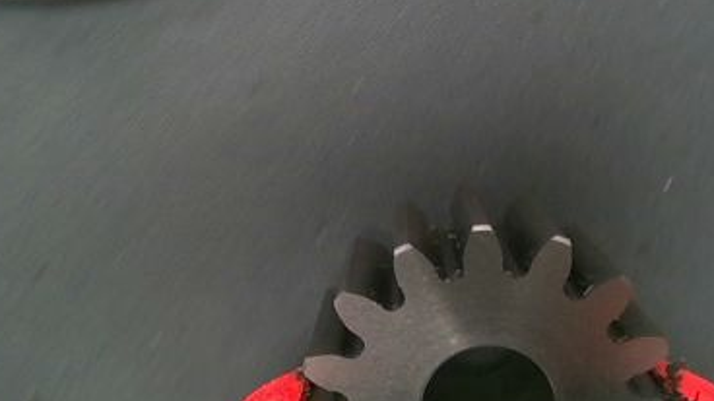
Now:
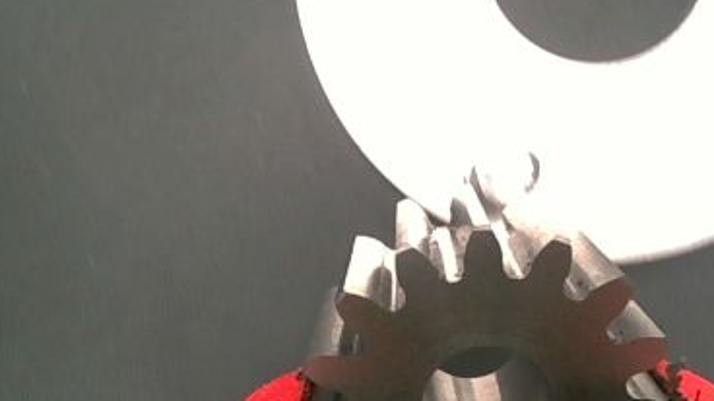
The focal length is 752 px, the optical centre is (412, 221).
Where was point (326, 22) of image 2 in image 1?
out of view
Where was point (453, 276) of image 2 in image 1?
moved
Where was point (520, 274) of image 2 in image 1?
moved
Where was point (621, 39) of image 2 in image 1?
out of view
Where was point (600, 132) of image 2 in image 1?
out of view
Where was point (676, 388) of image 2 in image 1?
on the gripper
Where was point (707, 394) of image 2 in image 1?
on the gripper
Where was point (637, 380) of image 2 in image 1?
on the gripper
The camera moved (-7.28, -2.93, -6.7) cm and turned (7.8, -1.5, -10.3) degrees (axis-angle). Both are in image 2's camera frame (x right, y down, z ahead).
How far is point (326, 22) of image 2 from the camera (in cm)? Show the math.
In image 1: out of view, so can't triangulate
Depth ≈ 17.0 cm
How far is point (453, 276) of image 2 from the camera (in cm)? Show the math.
In image 1: it moved, so can't triangulate
Depth ≈ 8.0 cm
